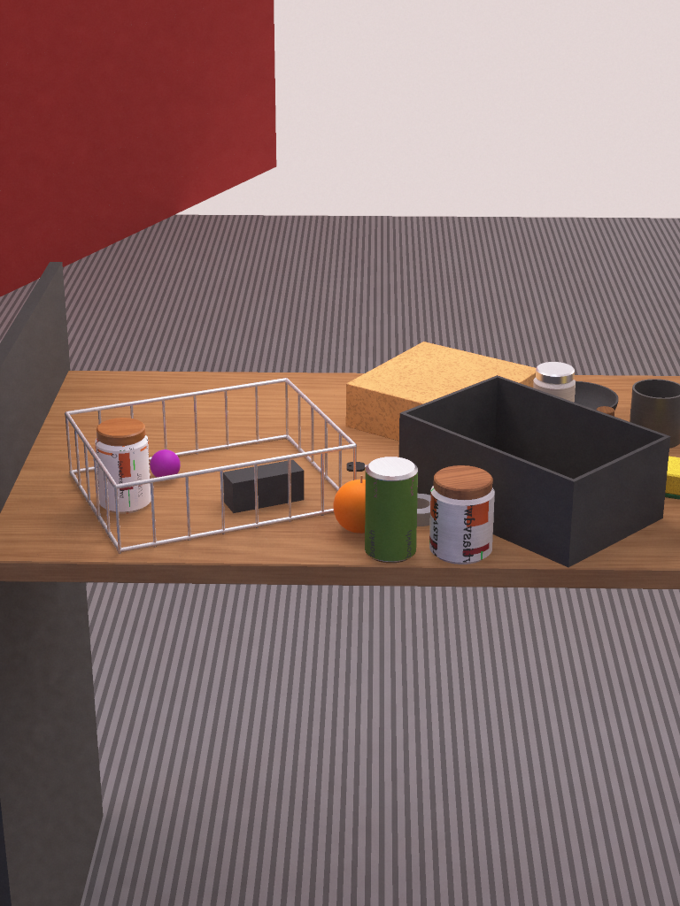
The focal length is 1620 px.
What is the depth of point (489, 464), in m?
2.10
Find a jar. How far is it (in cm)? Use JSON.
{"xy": [461, 515], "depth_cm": 201.9}
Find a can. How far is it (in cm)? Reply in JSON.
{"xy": [390, 510], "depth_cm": 202.2}
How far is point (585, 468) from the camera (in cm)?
224.1
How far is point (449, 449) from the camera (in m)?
2.14
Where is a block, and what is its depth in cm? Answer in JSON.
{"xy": [266, 486], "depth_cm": 219.1}
